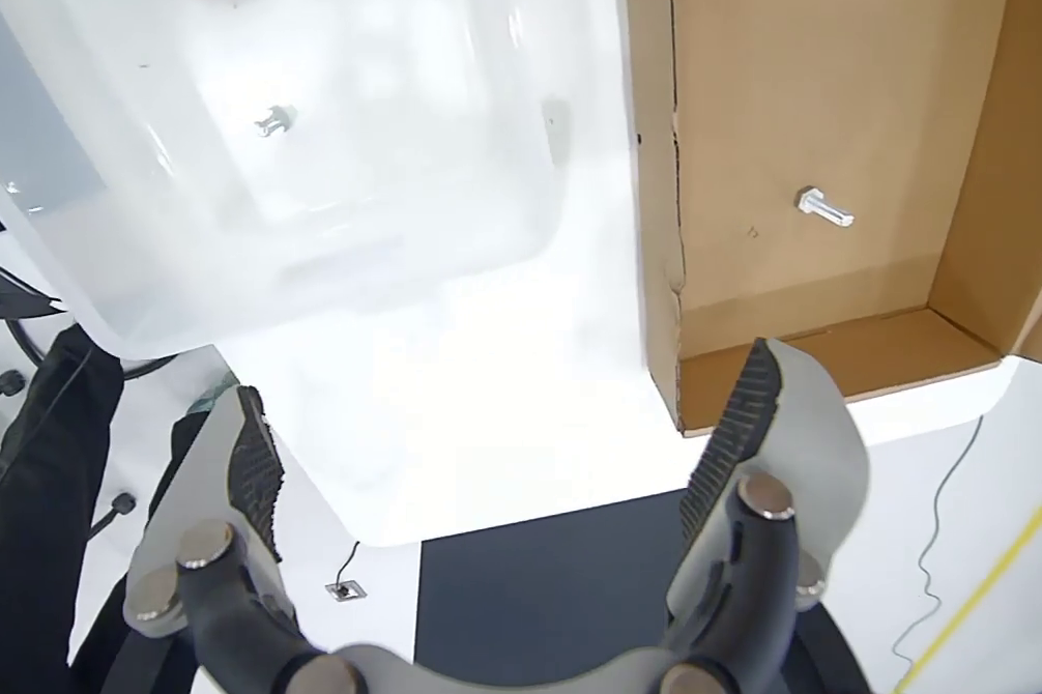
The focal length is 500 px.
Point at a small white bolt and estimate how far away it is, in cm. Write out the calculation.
Position in the image: (826, 207)
Edge pixels: (799, 193), (848, 226)
Size in pixels = sqrt((848 - 799)**2 + (226 - 193)**2) = 59 px
Physical size ~ 3.4 cm
Depth = focal length * physical size / size in pixels = 500 * 3.4 / 59 = 28.8 cm
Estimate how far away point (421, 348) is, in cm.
33.7
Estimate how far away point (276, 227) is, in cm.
27.7
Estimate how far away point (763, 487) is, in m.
0.081
